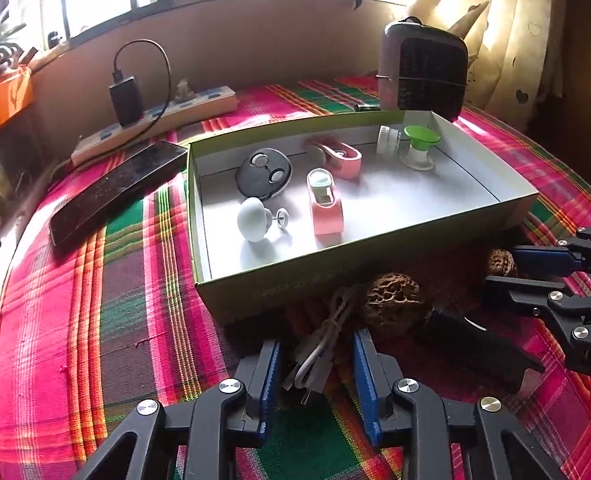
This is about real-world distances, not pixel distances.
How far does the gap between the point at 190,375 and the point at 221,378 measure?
16mm

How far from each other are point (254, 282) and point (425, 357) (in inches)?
3.45

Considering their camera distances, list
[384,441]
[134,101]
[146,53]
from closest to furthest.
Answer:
1. [384,441]
2. [134,101]
3. [146,53]

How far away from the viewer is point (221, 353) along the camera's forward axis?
12.2 cm

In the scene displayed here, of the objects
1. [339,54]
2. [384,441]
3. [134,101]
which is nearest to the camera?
[384,441]

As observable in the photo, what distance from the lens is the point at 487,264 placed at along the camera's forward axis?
0.13m

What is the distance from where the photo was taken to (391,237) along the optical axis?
0.400 feet

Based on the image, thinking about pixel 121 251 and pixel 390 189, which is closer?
pixel 121 251

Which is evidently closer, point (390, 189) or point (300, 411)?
point (300, 411)

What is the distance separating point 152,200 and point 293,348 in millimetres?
176

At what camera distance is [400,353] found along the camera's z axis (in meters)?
0.12

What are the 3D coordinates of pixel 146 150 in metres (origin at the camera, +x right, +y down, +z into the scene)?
(-0.167, -0.102, 0.268)

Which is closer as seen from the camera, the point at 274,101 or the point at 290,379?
the point at 290,379

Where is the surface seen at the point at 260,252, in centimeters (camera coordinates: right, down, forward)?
(-2.1, 0.7, 16.2)

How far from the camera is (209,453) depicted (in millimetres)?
49

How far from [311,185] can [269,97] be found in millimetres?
303

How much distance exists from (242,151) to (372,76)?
46.4cm

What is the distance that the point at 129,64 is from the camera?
363 mm

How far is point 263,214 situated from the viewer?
153 millimetres

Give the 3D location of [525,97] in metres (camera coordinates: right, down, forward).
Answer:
(0.727, -0.494, 0.577)

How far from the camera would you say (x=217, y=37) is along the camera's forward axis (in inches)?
15.79

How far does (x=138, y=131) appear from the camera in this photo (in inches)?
12.38

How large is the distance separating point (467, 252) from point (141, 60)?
1.851 feet
